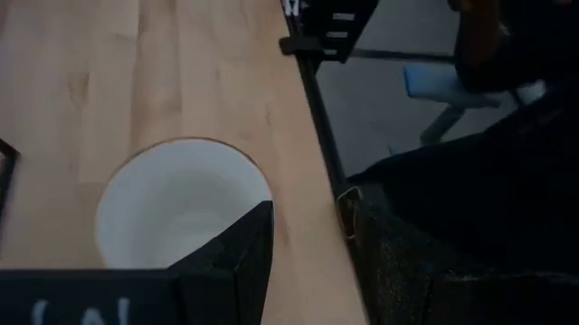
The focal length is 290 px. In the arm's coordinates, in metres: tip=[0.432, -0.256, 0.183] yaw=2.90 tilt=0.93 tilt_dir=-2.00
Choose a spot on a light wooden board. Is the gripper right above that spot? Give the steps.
Light wooden board: pixel (131, 73)
Spot straight below the gripper: (254, 292)
Error right in the image ≈ -0.153 m
Error up in the image ≈ 0.216 m
Image right, in the arm's axes = (cos(yaw), sin(yaw)) = (cos(2.90), sin(2.90)) = (-0.971, 0.239)
Image up, in the arm's axes = (-sin(yaw), cos(yaw)) = (-0.239, -0.971)
Move = error right * image right + error up * image up = -0.153 * (-0.971, 0.239) + 0.216 * (-0.239, -0.971) = (0.097, -0.246) m
New position = tip + move = (0.432, -0.256) + (0.097, -0.246) = (0.529, -0.502) m
Distance to move = sqrt(0.097^2 + (-0.246)^2) = 0.264 m
Lined up (within 0.02 m)? 0.264 >= 0.02, so no
